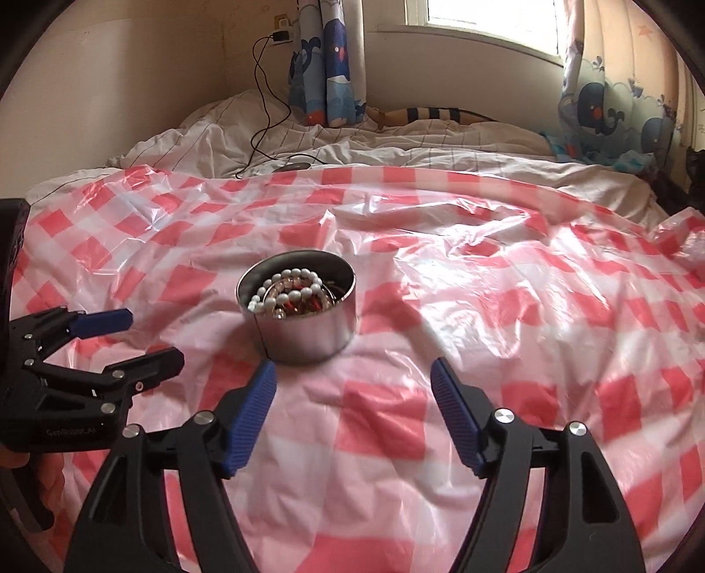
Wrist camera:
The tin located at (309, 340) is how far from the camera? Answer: about 7.7 in
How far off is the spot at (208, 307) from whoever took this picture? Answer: about 9.6 in
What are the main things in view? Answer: metal tin, white beads, checked plastic sheet, curtains, black cable, bedding, gripper jaws
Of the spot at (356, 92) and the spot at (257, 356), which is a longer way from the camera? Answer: the spot at (356, 92)
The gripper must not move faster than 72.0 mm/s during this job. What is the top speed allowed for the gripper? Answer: 72.0 mm/s
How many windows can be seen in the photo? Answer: There is one window.
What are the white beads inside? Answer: a round metal tin
